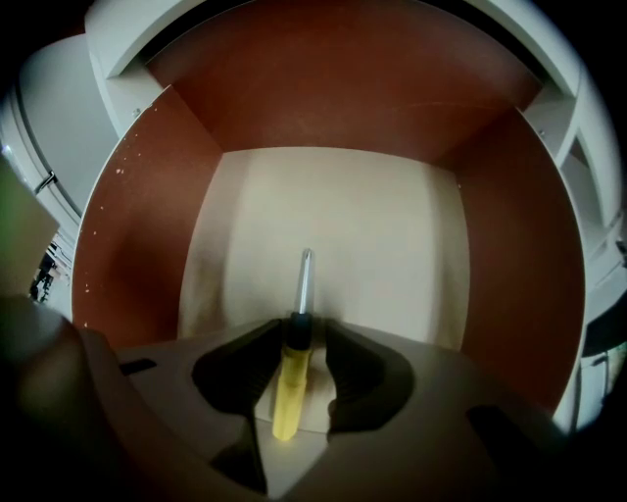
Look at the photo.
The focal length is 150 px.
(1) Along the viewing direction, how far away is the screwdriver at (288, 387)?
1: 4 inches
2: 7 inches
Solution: 1
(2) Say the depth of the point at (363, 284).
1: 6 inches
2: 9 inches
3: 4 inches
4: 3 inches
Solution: 3
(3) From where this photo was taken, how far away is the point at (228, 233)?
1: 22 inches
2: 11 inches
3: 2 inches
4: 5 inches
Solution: 4
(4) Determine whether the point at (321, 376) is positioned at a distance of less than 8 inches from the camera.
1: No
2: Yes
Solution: 2
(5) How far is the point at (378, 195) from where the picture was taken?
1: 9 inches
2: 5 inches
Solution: 2
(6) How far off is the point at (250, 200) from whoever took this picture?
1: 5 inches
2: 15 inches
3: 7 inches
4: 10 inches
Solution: 1
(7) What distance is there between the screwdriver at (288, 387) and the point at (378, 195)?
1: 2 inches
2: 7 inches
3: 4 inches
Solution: 2
